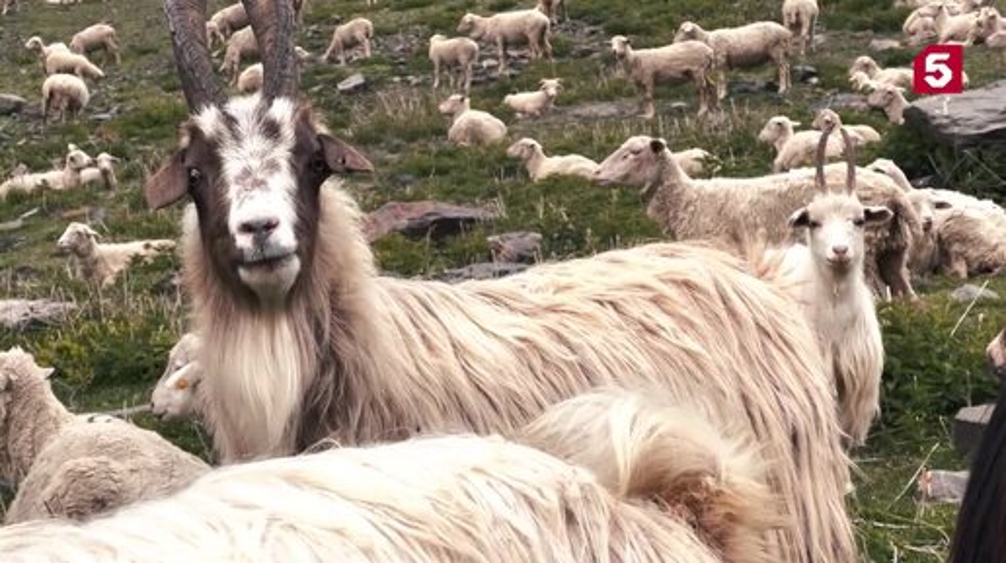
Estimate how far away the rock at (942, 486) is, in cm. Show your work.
Edge pixels: (916, 485), (965, 487)
Physical size ≈ 21.4 cm
Size in the image = √((965 − 916)² + (487 − 485)²) = 49 px
Focal length ≈ 1640 px
Distance from the camera = focal length × physical size ÷ size in the image = 1640 × 21.4 ÷ 49 = 716.2 cm
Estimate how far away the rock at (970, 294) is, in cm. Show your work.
Edge pixels: (948, 296), (996, 292)
Physical size ≈ 31.4 cm
Size in the image = √((996 − 948)² + (296 − 292)²) = 48 px
Distance from the camera = focal length × physical size ÷ size in the image = 1640 × 31.4 ÷ 48 = 1072.8 cm
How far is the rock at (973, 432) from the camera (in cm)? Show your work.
Edge pixels: (989, 402), (964, 457)
Physical size ≈ 27.5 cm
Size in the image = √((989 − 964)² + (457 − 402)²) = 60 px
Distance from the camera = focal length × physical size ÷ size in the image = 1640 × 27.5 ÷ 60 = 751.7 cm
